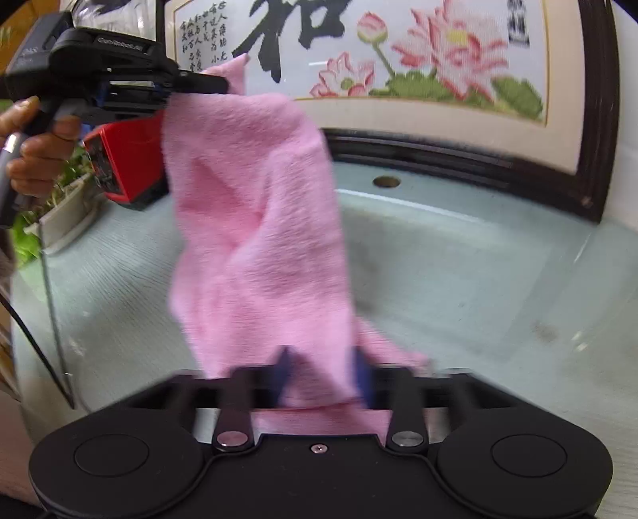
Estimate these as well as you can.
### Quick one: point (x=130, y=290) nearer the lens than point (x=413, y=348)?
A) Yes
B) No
B)

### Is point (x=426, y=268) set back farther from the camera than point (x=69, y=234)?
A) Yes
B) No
B)

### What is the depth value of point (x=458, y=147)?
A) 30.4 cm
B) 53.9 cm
A)

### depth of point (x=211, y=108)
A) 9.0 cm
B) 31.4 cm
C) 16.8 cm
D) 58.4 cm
C)

